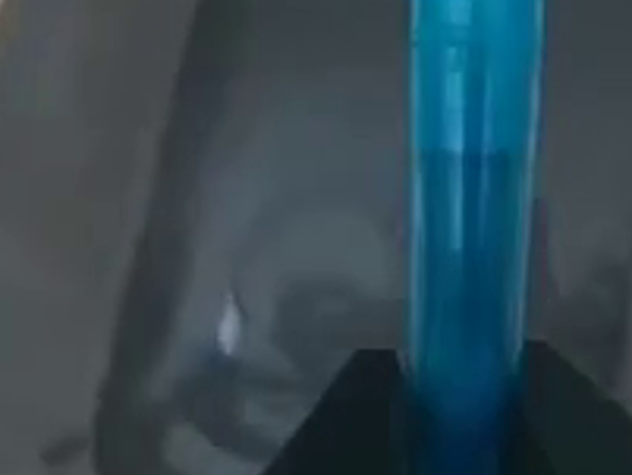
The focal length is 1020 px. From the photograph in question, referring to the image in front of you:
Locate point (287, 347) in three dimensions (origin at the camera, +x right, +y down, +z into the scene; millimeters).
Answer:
(-7, 27, 250)

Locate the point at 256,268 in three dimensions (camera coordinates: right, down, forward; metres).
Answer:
(-0.014, 0.008, 0.251)

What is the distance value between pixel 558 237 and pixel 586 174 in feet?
0.053

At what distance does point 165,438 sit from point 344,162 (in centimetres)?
8.2

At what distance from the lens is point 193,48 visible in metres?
0.253

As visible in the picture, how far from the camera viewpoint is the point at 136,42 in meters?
0.255

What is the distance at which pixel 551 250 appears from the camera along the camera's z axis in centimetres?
24.0

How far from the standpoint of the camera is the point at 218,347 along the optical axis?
25.3cm

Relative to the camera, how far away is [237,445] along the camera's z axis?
0.252 meters

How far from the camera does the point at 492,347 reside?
0.089m

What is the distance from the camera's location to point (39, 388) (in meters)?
0.260

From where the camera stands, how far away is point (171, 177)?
25.4cm

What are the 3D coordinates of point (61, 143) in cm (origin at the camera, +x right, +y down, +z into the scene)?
(-6.4, -2.4, 25.9)

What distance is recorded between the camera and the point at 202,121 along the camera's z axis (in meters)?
0.252
